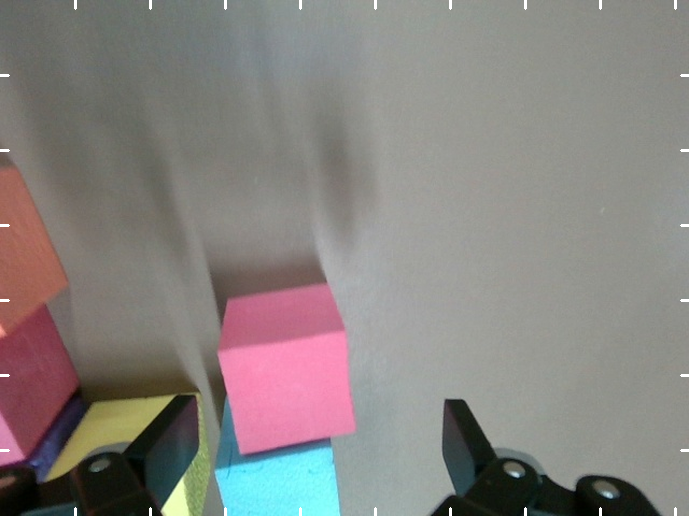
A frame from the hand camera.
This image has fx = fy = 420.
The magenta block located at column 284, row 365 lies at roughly 7.2 in from the camera.
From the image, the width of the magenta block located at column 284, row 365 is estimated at 2.2 in.
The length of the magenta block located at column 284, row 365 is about 3.2 in.
